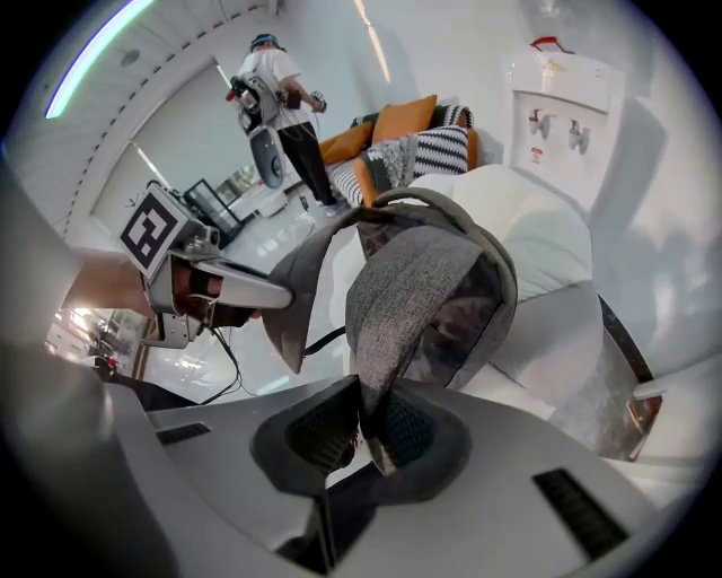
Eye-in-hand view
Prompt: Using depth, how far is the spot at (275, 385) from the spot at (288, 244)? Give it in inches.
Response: 45.7 inches.

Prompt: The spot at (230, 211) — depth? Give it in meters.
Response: 2.094 meters.

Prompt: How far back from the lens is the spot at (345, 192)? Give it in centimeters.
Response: 94.2 centimeters.

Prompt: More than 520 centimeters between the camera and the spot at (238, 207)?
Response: No.

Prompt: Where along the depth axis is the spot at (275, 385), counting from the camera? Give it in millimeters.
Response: 742 millimeters.

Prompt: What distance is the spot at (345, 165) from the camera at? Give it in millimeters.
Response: 1077 millimeters.

